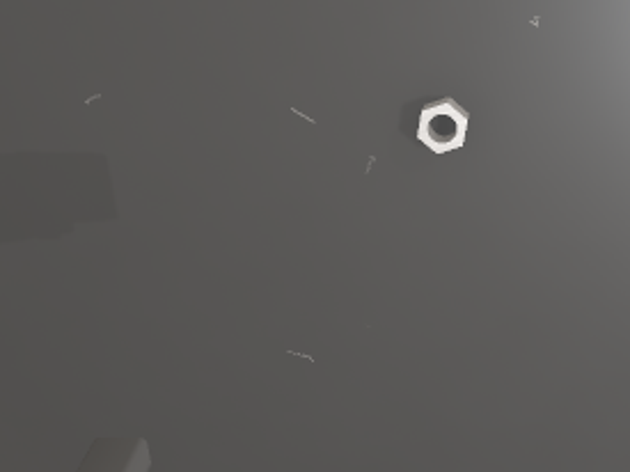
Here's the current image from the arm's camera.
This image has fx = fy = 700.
the nut at pixel (434, 136) distance from viewpoint (cm): 29.1
the spot at pixel (74, 262) distance from viewpoint (cm): 37.2
the spot at pixel (470, 113) distance from viewpoint (cm): 28.8
